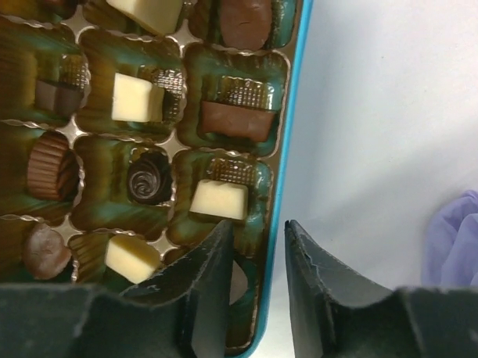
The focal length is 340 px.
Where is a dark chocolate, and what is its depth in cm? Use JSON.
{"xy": [239, 37], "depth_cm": 15.2}
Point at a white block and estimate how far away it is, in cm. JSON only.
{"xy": [221, 197], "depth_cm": 16.3}
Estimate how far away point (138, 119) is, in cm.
15.2
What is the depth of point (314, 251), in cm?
10.4
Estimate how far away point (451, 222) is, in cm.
17.7
